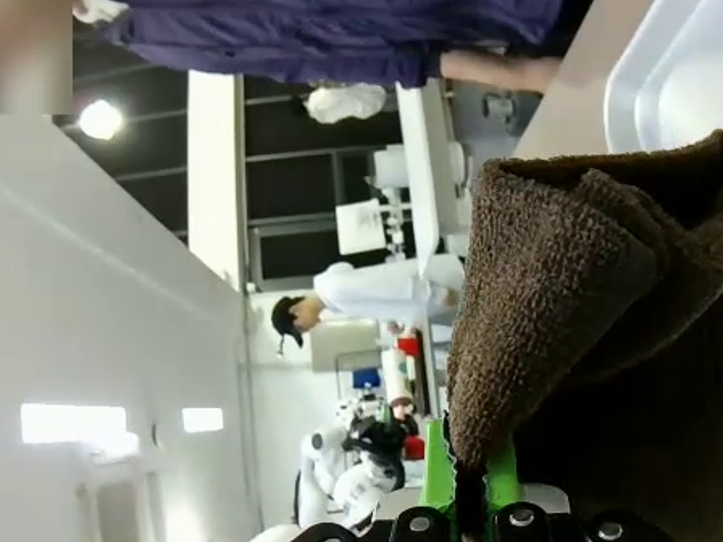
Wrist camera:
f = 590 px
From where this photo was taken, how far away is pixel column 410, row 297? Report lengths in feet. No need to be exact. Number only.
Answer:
8
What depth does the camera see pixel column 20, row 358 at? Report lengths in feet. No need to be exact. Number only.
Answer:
7
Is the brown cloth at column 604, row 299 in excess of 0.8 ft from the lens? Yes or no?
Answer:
no
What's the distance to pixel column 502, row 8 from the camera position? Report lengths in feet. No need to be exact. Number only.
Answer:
2
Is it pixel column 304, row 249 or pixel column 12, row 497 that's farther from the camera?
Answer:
pixel column 304, row 249
